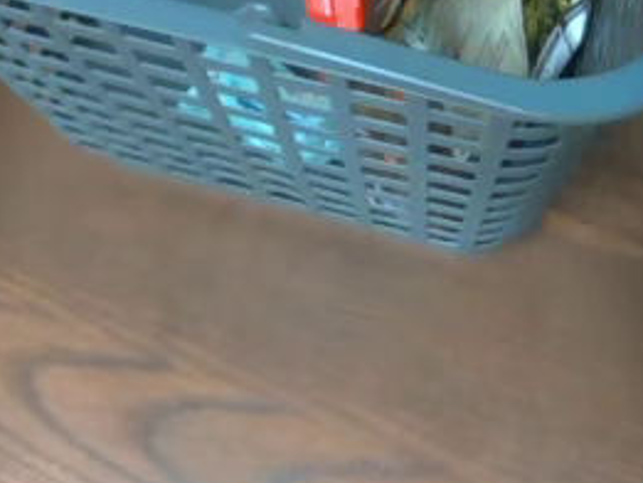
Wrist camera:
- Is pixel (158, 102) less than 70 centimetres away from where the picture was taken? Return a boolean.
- true
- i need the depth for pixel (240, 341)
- 55.2 centimetres
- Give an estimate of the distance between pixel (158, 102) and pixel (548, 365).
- 29.8 centimetres
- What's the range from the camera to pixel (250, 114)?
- 40.9 centimetres
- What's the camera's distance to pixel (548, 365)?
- 52.3 centimetres
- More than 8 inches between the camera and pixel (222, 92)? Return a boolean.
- true
